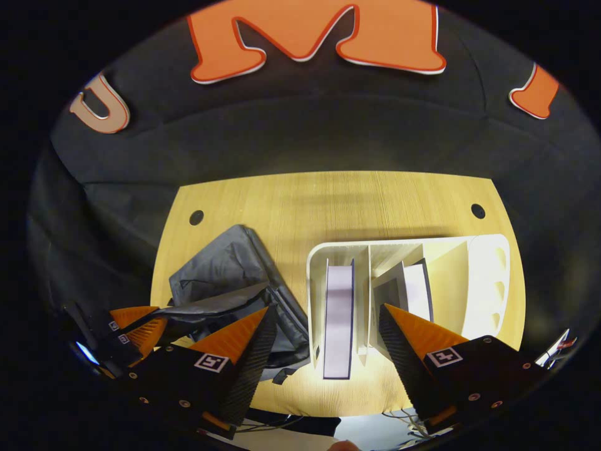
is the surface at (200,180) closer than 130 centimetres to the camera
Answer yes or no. Yes
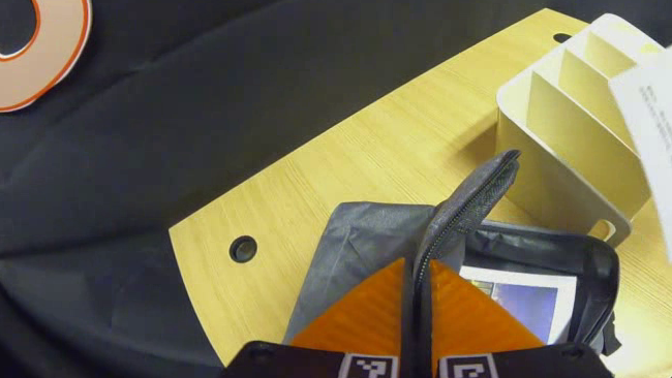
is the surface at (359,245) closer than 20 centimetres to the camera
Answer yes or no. No
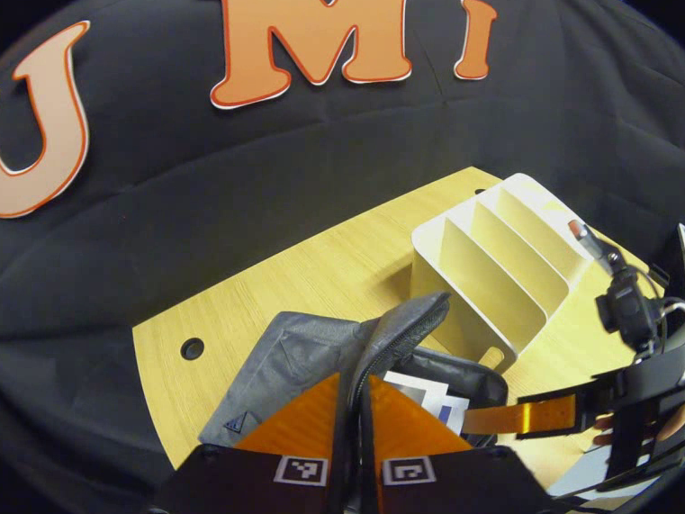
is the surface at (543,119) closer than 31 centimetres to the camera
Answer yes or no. No
